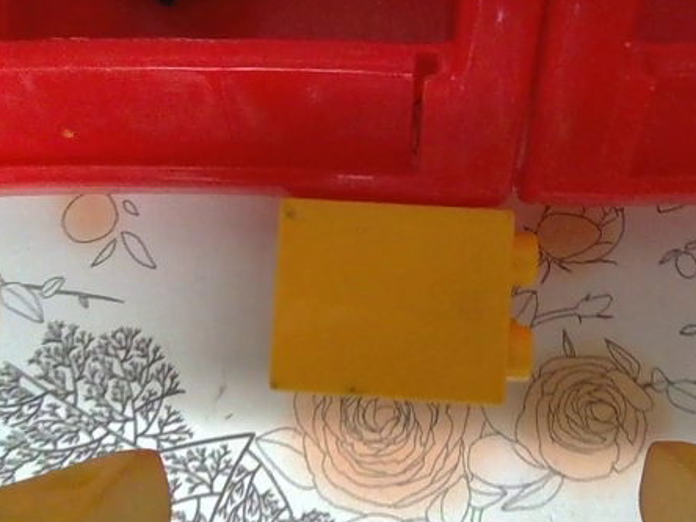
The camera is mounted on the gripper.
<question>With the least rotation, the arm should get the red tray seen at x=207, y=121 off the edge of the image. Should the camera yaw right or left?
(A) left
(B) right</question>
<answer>B</answer>
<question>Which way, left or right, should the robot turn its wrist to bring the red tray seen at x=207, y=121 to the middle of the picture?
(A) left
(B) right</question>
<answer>A</answer>
